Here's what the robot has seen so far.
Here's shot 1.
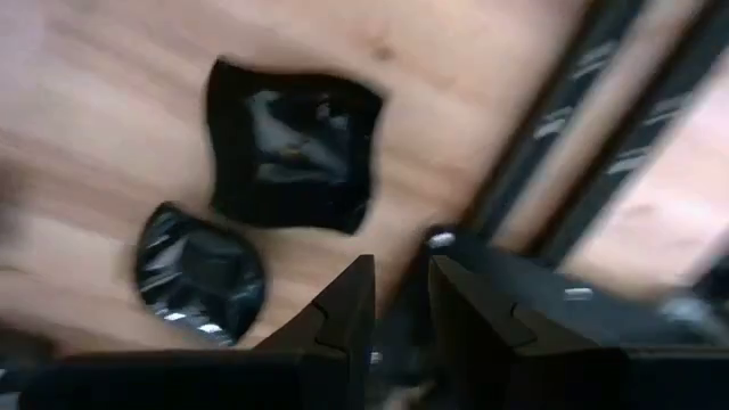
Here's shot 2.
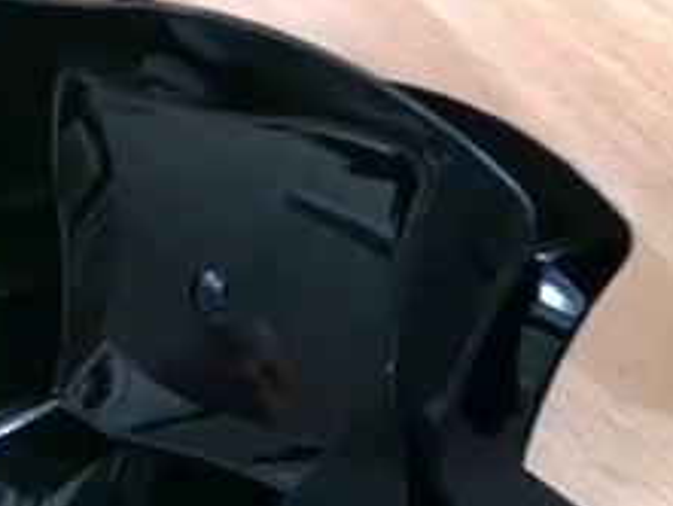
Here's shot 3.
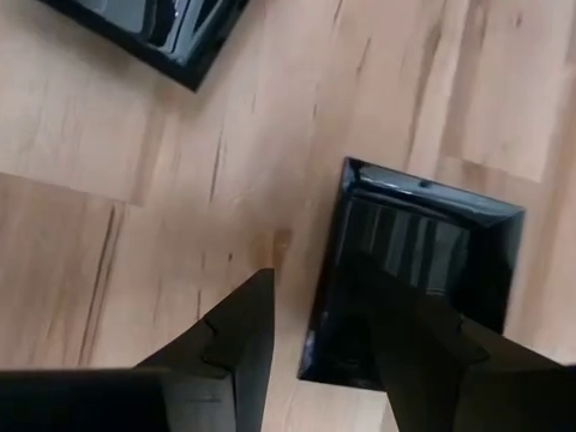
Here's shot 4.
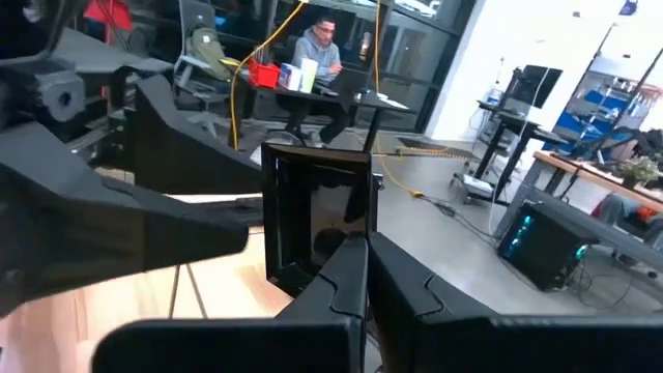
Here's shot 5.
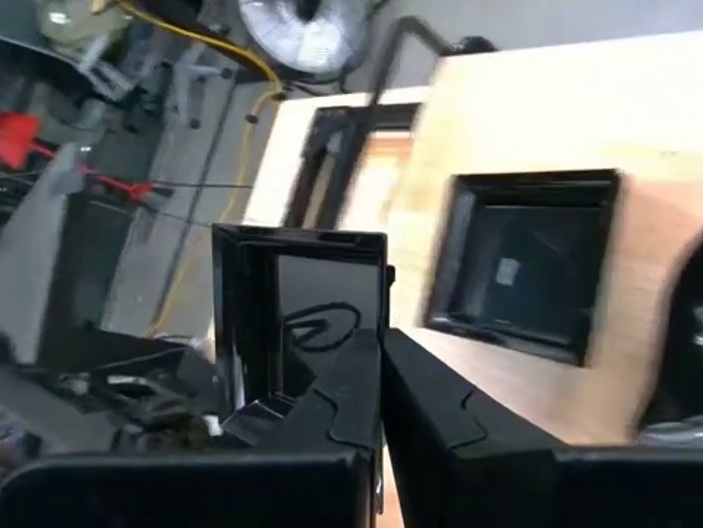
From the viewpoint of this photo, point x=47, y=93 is 292.0 cm away.
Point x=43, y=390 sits 45.1 cm from the camera.
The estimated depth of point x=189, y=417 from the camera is 47.2 cm.
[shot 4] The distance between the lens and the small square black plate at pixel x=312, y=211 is 13.6 cm.
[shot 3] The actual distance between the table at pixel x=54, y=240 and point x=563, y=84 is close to 18.7 cm.
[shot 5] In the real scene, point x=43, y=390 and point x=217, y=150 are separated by 236.6 cm, point to point.
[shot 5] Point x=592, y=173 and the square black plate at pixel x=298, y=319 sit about 10.4 cm from each other.
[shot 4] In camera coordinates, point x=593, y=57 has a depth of 434.3 cm.
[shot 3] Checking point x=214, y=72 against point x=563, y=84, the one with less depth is point x=214, y=72.
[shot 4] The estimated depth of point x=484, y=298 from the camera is 214.0 cm.
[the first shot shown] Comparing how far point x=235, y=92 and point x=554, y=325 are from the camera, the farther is point x=235, y=92.
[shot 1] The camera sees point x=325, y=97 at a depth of 20.1 cm.
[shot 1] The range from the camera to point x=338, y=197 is 22.1 cm.
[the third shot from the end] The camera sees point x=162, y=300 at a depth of 11.5 cm.
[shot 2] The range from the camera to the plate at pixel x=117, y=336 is 13.7 cm.
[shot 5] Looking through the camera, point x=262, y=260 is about 13.1 cm away.
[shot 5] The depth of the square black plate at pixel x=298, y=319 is 13.0 cm.
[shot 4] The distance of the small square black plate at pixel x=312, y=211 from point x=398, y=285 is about 7.1 cm.
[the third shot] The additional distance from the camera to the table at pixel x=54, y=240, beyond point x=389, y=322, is 2.4 cm.
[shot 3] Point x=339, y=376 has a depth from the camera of 10.9 cm.
